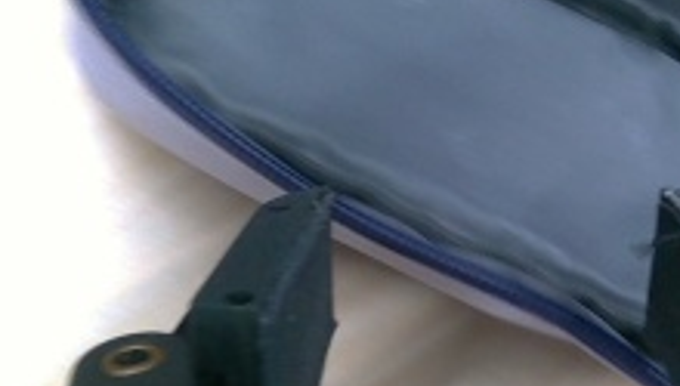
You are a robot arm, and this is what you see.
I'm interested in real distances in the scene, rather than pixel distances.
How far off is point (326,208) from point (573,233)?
~9.3 centimeters
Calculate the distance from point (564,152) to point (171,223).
Best guess: 10.2 centimeters.
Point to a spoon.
I don't see a spoon.
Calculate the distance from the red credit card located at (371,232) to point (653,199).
The camera can't see the red credit card from here.
